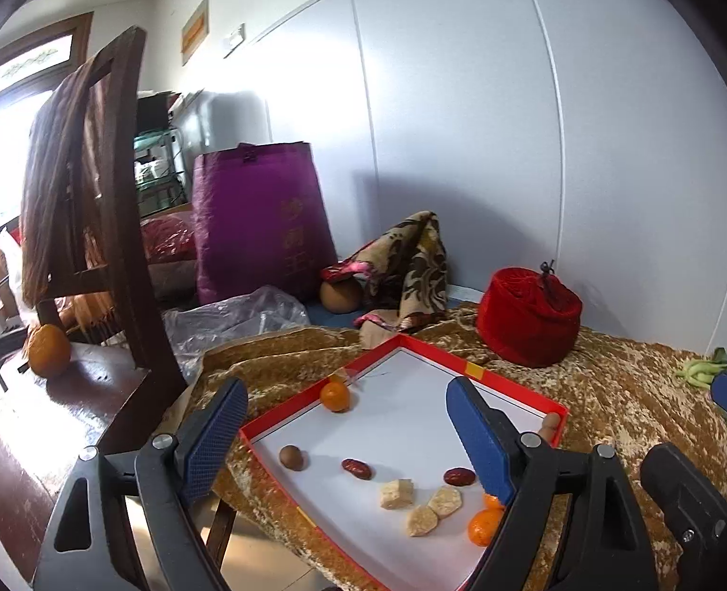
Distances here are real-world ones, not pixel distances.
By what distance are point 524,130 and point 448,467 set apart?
0.496 m

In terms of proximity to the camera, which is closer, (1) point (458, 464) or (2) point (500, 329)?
(1) point (458, 464)

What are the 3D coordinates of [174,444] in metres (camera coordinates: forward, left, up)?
(0.062, 0.052, -0.042)

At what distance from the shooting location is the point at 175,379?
0.326 meters

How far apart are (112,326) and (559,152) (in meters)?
0.893

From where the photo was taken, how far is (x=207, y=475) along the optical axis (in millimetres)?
66

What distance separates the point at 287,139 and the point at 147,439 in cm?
78.7

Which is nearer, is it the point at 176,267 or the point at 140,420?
the point at 140,420

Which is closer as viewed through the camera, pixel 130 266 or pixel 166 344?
pixel 130 266

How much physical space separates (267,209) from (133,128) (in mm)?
249

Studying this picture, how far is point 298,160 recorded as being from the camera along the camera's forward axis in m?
0.438

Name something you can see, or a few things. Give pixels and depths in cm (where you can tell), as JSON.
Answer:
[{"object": "small brown round fruit", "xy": [292, 458], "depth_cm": 24.7}, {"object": "red tray", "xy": [513, 391], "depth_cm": 30.8}, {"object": "dark wooden chair seat", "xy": [90, 393]}, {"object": "large orange", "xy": [50, 350]}]

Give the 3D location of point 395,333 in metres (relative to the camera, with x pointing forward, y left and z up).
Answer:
(0.420, -0.047, -0.055)

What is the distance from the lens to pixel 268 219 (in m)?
0.439

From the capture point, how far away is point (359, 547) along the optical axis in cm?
17.6

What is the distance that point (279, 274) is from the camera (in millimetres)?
489

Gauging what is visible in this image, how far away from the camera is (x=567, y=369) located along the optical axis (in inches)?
13.36

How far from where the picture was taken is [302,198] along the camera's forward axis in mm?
466
